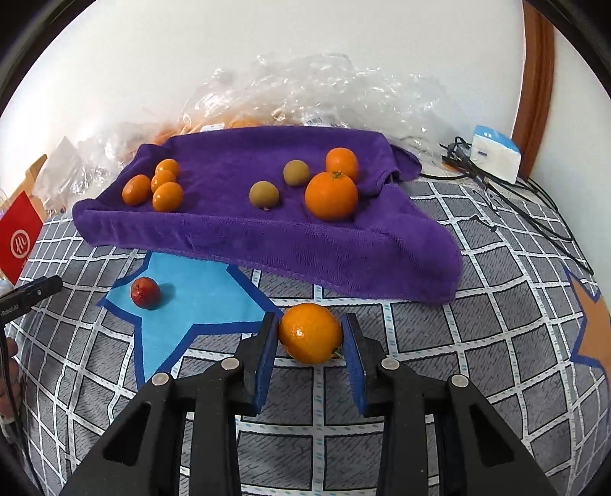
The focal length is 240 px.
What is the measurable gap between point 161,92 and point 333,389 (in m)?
0.597

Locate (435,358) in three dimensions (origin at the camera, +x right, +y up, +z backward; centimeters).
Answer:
(7.2, -5.7, -11.4)

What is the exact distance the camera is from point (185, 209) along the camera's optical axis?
210mm

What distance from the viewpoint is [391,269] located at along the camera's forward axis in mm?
135

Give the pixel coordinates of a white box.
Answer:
(495, 152)

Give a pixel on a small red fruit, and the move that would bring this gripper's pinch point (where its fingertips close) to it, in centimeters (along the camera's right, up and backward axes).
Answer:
(144, 292), offset (-11.7, 1.4, -0.5)

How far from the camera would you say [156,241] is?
6.57 inches

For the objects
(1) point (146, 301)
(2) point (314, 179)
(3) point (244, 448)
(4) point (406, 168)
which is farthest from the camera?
(4) point (406, 168)

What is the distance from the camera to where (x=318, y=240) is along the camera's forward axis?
0.443 feet

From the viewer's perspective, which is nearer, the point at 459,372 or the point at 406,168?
the point at 459,372

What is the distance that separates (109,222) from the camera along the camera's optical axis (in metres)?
0.167

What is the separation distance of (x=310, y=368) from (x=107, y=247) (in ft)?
0.797

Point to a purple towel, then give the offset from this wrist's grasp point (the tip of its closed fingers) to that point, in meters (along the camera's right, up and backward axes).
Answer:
(274, 236), offset (-0.022, 0.051, -0.012)

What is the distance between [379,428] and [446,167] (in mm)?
325

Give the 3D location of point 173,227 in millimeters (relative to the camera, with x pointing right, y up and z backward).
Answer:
(-102, 24, -153)

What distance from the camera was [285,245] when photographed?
0.143 m

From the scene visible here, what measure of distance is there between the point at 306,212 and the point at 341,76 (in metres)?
0.282

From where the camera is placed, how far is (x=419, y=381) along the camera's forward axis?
0.216 ft

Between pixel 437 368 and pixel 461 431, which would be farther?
pixel 437 368

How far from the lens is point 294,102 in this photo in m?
0.321

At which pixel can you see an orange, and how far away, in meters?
[309,332], 0.102 meters
